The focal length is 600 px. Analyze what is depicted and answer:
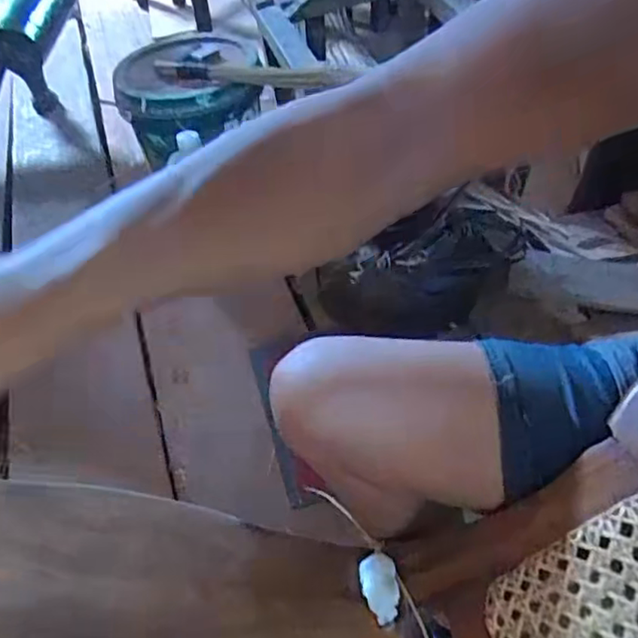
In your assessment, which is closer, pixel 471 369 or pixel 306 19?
pixel 471 369

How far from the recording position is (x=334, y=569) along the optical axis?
0.498 m

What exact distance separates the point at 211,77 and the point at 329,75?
0.231 m

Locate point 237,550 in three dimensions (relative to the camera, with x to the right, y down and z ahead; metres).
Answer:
(-0.060, 0.170, 0.437)

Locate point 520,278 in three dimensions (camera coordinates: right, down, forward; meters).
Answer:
(0.353, -0.071, 1.072)

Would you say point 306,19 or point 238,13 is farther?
point 238,13

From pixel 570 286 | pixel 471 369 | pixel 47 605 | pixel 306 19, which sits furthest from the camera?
pixel 306 19

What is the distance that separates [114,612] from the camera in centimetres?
35.6

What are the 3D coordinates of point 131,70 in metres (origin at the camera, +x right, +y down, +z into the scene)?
(-0.367, -0.486, 1.151)

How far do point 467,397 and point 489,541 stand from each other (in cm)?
11.7

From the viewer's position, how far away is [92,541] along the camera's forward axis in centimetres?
37.1

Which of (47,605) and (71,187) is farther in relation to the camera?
(71,187)

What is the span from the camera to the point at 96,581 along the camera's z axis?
0.359m

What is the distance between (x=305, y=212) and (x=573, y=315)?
0.860 m

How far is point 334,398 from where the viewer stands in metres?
0.479

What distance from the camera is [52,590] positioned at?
34.0 cm

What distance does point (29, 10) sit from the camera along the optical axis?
1.105 metres

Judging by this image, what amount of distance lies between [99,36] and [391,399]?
2.067 m

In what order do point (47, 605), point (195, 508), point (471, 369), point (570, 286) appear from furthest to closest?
point (570, 286), point (471, 369), point (195, 508), point (47, 605)

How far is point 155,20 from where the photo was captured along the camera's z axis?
2186 millimetres

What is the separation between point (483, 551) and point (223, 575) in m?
0.208

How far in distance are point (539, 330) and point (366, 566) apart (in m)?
0.677

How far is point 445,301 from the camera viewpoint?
3.534 ft
